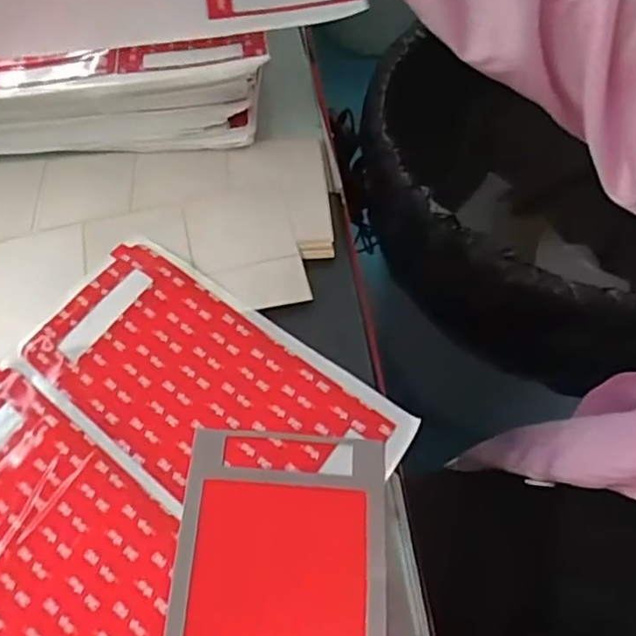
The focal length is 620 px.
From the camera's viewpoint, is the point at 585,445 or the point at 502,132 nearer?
the point at 585,445

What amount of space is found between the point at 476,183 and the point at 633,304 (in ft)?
1.950

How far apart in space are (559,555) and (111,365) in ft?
1.218

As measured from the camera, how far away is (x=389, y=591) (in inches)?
12.50

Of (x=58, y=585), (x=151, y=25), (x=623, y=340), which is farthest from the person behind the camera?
(x=623, y=340)

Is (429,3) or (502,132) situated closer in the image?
(429,3)

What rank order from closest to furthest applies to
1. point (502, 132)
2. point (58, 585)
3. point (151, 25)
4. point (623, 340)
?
point (58, 585), point (151, 25), point (623, 340), point (502, 132)

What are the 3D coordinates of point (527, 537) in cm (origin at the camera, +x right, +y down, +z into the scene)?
(15.9, 16.4, 53.4)

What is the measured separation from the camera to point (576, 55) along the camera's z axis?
15.32 inches

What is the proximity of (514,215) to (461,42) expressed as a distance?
822mm

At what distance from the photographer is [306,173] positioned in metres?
0.432

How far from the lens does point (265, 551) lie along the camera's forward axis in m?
0.320

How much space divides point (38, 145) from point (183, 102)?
116mm

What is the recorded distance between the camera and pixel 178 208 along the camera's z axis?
0.413m

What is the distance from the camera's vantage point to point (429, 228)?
2.151ft

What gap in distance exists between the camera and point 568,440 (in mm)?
417

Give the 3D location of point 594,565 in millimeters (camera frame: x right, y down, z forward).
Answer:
(198, 174, 511)

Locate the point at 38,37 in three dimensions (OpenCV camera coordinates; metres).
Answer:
(-0.252, -0.253, 0.508)

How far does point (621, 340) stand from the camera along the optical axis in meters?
0.662

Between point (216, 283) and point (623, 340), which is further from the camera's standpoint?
point (623, 340)

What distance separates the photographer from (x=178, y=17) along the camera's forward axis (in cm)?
56.5

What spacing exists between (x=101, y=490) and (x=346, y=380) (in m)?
0.143

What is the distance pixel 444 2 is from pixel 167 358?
279 millimetres
